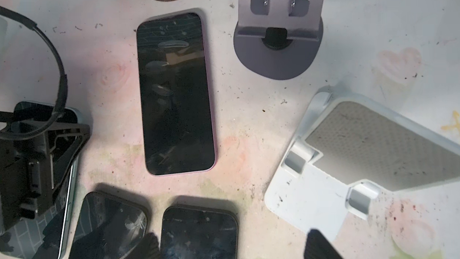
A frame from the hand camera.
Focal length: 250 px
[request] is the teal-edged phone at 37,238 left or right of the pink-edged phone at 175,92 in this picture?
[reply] Left
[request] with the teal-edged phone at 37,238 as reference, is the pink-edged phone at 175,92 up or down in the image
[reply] Up
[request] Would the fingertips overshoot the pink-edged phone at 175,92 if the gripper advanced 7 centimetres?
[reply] No
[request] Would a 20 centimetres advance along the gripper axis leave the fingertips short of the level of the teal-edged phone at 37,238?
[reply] No
